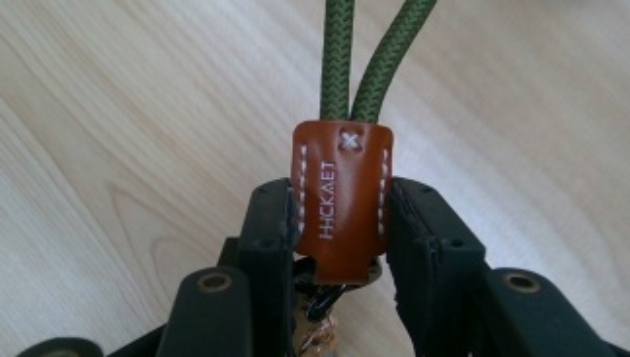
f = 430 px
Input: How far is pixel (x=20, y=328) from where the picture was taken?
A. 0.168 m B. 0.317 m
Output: A
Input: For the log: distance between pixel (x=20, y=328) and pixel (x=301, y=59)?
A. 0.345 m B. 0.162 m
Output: B
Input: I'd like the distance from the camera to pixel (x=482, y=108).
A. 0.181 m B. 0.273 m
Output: A
